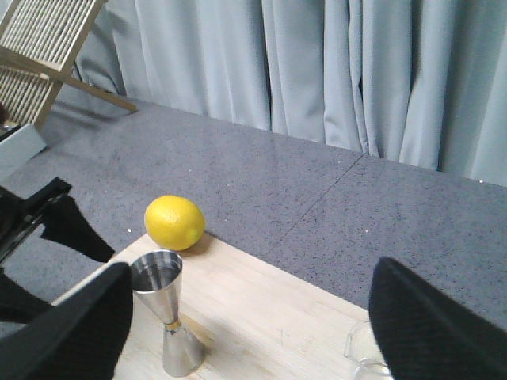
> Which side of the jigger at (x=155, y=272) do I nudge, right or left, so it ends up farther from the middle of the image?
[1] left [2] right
[2]
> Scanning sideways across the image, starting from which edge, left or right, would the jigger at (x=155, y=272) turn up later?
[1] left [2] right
[2]
